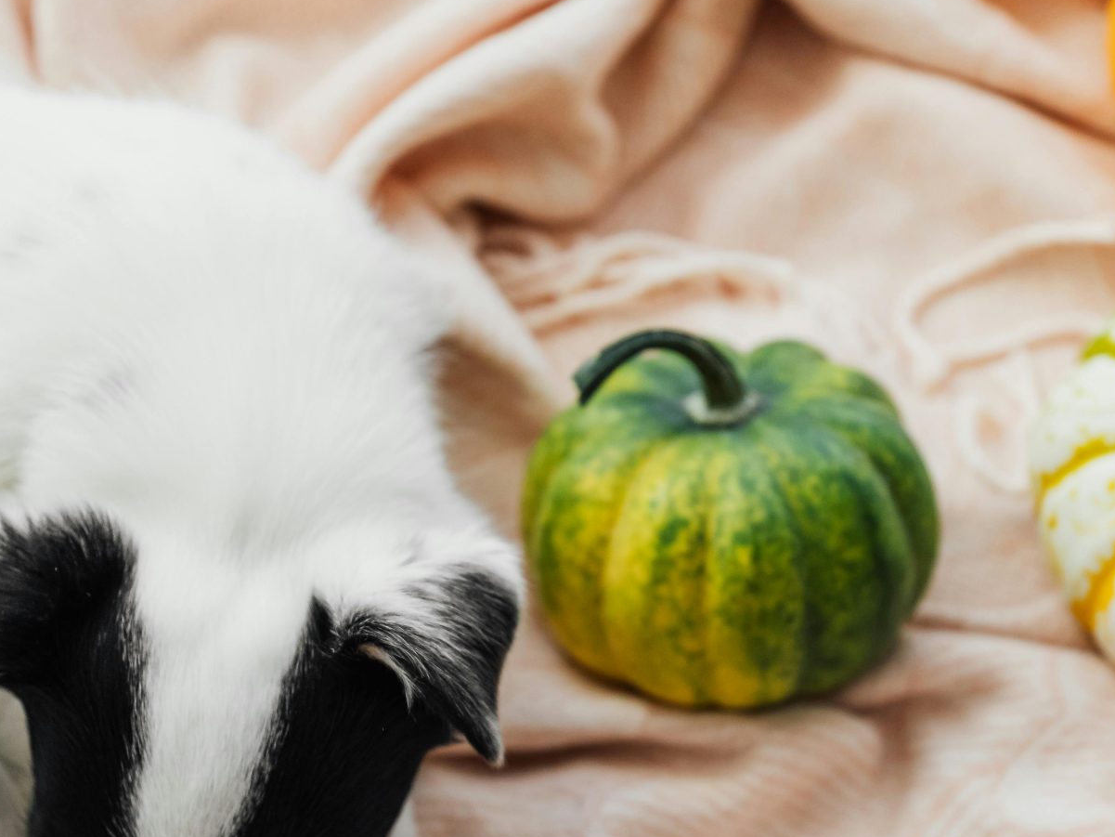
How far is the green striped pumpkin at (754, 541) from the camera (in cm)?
89.6
